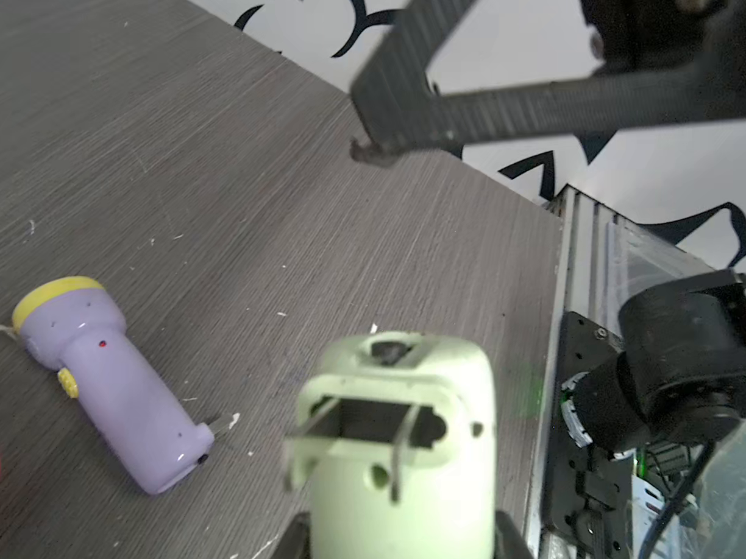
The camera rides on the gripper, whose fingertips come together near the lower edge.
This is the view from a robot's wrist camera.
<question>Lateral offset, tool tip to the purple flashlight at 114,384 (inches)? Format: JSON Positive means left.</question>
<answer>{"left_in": 5.8}</answer>
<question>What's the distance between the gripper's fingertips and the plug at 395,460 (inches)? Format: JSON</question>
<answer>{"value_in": 1.8}</answer>
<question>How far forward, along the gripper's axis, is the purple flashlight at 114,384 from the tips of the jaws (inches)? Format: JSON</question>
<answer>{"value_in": 4.5}</answer>
